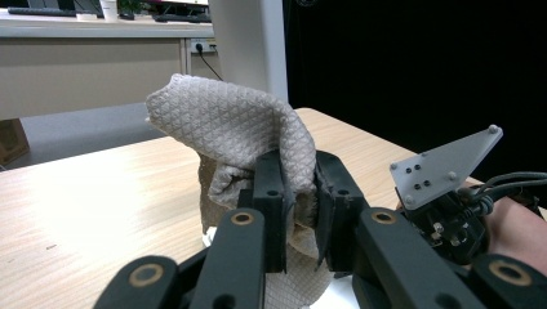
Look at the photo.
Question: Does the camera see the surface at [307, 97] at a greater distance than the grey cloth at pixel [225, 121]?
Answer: Yes.

